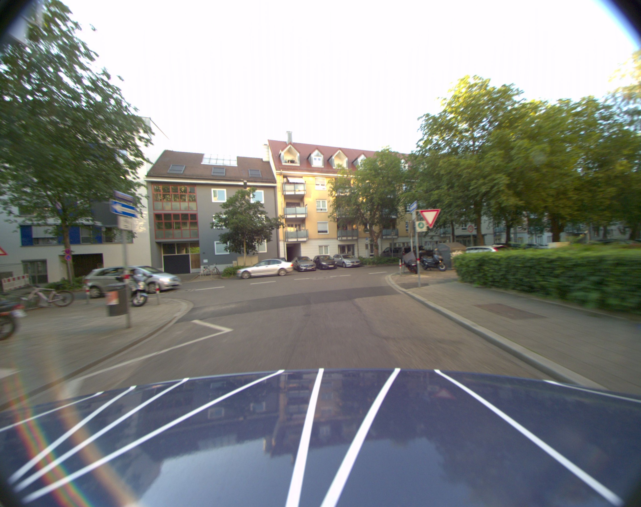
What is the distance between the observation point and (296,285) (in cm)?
1245

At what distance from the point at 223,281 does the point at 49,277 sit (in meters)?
17.7

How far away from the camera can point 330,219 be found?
29194mm

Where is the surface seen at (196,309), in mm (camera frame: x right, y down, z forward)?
(-4515, 1923, 8137)

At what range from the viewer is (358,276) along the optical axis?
15224 millimetres

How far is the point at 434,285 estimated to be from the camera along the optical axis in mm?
9666

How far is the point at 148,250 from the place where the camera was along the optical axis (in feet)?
74.9

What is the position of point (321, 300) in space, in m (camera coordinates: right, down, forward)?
(-0.03, 1.59, 8.05)

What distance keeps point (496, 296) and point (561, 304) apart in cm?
190

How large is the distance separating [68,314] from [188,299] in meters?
3.94

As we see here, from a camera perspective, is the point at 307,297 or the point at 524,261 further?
the point at 307,297

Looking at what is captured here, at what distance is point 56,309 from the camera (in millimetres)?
9438

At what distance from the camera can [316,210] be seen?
2870 cm

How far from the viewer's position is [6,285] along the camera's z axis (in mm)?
16488

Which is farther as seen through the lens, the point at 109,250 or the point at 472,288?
the point at 109,250

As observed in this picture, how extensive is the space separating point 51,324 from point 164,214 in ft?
64.9

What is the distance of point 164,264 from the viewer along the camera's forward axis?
81.7 ft

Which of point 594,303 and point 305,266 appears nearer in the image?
point 594,303

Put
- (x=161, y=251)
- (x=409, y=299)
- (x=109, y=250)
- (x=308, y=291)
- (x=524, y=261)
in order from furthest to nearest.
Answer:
(x=161, y=251) > (x=109, y=250) > (x=308, y=291) > (x=409, y=299) > (x=524, y=261)

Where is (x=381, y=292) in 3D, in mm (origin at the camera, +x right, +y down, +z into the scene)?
(2418, 1475, 9153)

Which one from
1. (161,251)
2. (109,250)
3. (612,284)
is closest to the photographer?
(612,284)

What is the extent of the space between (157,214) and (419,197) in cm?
2484

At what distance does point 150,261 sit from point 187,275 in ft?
12.2
